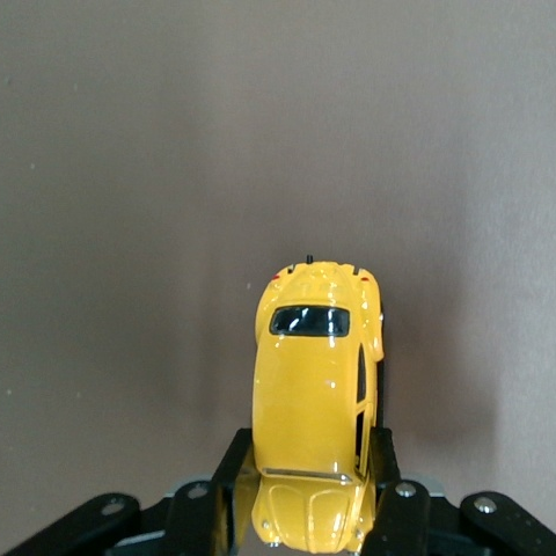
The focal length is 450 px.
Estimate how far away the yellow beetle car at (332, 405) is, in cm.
15.1
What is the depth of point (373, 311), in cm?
15.4
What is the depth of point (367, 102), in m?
0.17
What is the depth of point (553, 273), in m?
0.16
